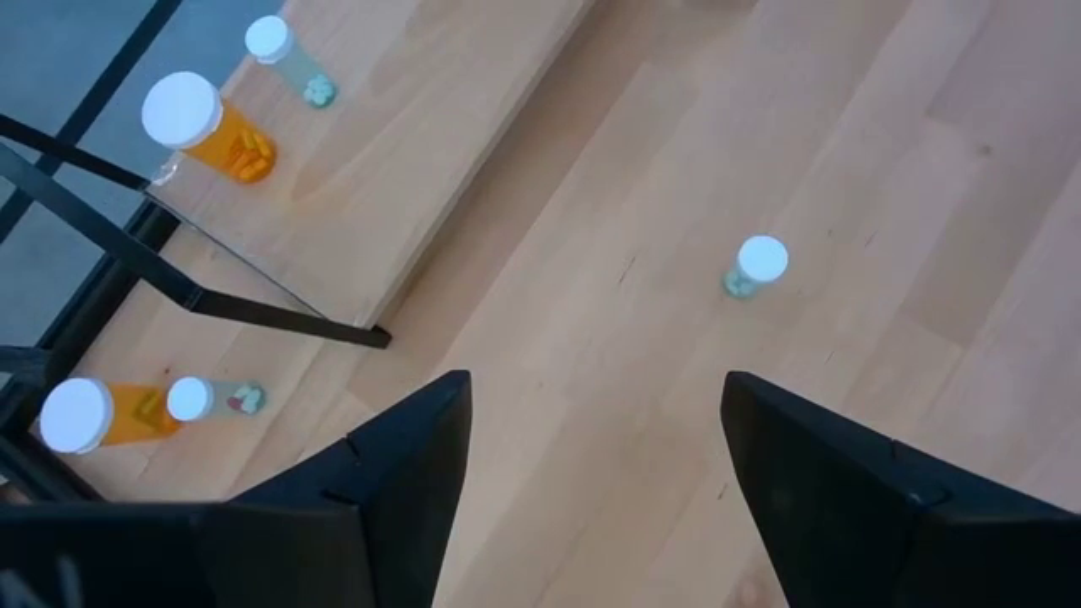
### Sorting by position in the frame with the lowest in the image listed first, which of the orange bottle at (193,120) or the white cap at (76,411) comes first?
the white cap

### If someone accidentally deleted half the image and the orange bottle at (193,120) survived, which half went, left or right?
right

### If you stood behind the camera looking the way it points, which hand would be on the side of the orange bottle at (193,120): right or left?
left

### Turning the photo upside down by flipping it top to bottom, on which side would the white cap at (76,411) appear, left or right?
left

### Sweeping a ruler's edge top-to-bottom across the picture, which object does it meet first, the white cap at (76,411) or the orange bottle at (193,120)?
the orange bottle

